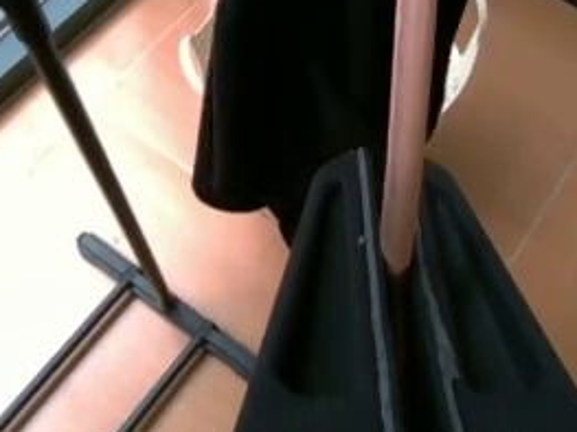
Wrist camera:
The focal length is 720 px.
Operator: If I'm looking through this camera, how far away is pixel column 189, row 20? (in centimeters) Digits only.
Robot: 151
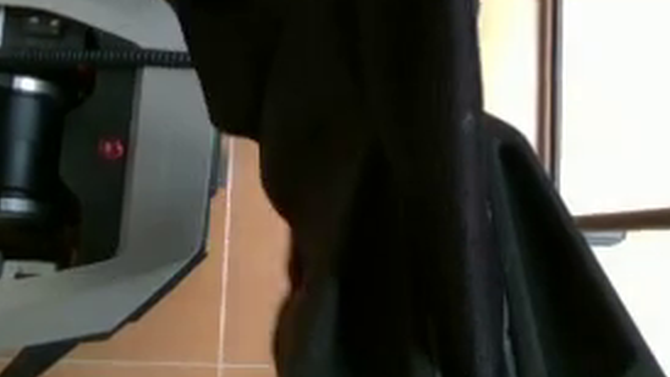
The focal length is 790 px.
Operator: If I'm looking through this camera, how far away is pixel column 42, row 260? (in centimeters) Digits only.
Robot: 104
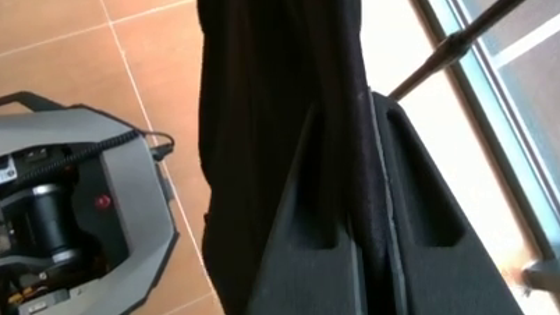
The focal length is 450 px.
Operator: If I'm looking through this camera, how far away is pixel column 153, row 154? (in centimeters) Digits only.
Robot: 103
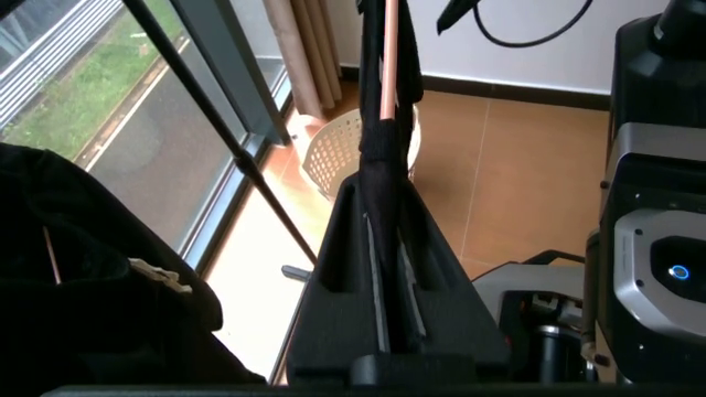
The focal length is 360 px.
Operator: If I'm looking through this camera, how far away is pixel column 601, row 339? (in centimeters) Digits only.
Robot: 38
